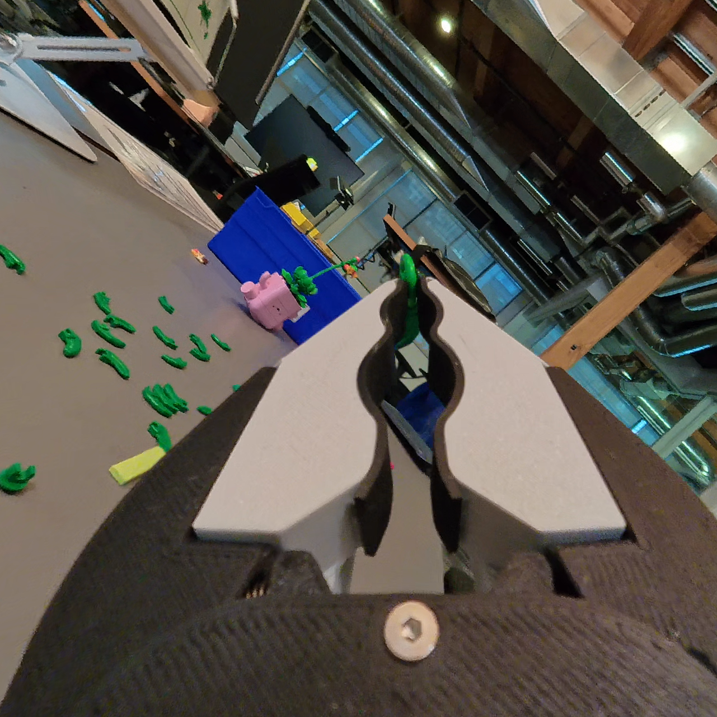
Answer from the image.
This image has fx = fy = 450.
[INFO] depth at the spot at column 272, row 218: 601 mm.
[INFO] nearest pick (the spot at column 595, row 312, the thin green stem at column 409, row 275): The thin green stem at column 409, row 275.
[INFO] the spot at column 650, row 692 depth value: 45 mm.
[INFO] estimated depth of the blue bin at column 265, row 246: 610 mm.
